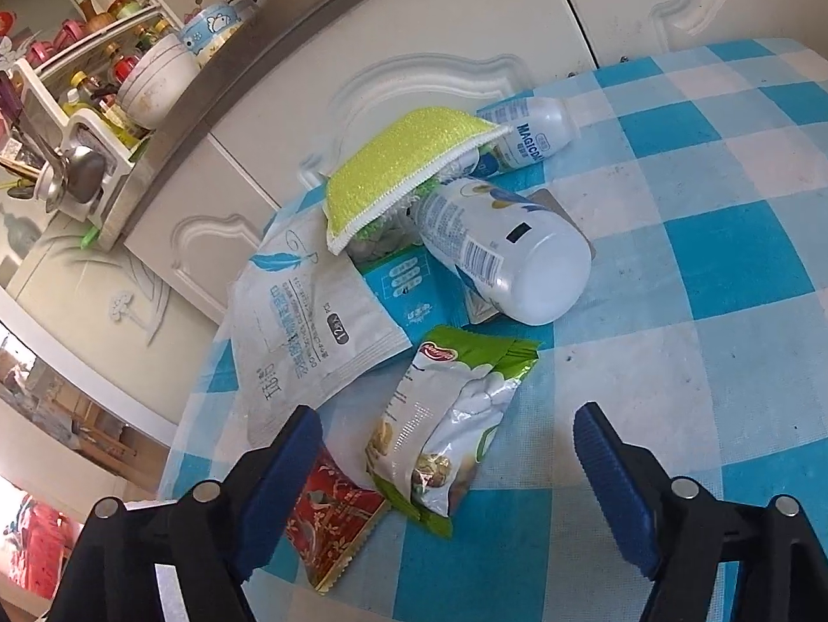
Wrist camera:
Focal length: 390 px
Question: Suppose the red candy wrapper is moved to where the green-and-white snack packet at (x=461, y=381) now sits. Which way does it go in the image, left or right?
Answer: right

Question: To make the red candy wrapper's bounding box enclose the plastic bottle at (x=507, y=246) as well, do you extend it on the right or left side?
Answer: right

